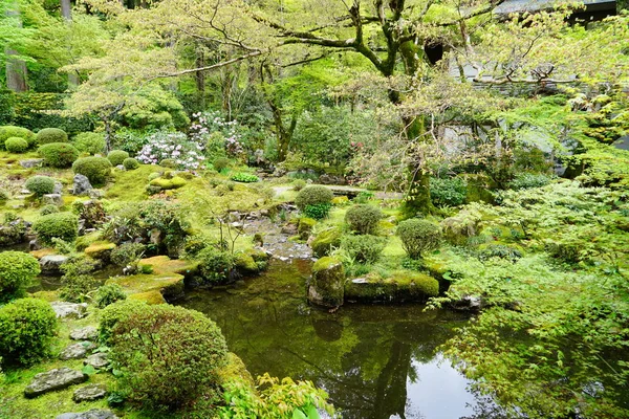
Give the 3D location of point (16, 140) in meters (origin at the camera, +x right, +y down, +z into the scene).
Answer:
(-11.52, -2.65, 13.66)

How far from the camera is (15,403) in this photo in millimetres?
3115

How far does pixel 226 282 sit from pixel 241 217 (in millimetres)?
4255

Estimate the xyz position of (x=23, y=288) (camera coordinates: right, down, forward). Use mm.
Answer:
(-3833, 1043, 4660)

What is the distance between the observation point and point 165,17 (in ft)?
26.2

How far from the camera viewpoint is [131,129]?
16828mm

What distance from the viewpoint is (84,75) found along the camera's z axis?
18.1m

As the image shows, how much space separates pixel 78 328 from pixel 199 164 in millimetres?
11642

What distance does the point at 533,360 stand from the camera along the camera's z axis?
4.95 m

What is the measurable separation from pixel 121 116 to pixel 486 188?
55.5 feet

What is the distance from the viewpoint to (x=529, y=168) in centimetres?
1370

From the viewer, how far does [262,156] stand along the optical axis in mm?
18891

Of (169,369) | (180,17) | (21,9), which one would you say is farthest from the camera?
(21,9)

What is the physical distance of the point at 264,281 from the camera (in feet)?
27.1

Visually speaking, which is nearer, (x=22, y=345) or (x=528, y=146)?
(x=22, y=345)

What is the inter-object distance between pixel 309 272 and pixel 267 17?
23.0 feet

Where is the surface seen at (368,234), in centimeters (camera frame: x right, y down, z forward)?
(139, 64, 913)

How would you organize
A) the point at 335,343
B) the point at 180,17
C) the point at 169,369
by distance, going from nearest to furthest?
the point at 169,369, the point at 335,343, the point at 180,17

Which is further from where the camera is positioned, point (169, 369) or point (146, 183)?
point (146, 183)

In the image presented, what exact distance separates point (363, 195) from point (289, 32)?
596 centimetres

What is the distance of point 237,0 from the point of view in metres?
8.33

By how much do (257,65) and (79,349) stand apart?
1467 cm
